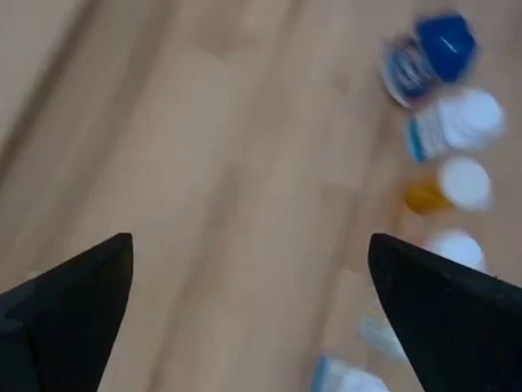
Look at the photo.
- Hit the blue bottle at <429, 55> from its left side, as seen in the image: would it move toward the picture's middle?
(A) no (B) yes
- (A) no
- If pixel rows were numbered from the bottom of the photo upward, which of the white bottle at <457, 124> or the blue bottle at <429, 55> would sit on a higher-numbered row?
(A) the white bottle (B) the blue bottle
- (B) the blue bottle
